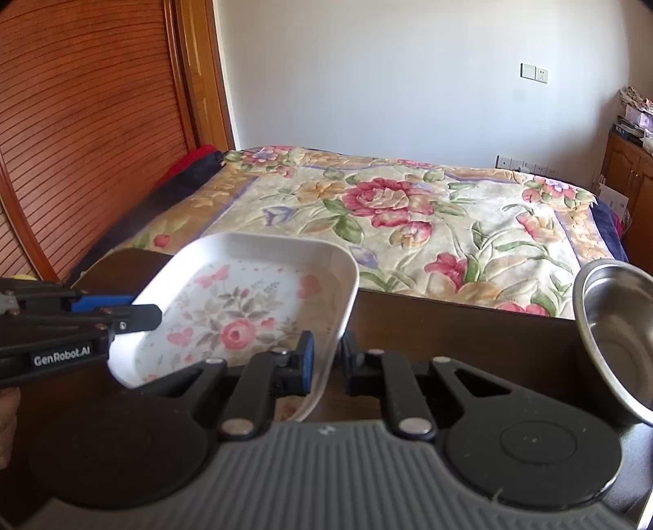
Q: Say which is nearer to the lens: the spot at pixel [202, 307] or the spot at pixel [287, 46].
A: the spot at pixel [202, 307]
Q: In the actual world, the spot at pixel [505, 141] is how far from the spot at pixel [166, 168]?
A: approx. 1.72 m
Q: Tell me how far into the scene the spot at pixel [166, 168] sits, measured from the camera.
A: approx. 0.88 m
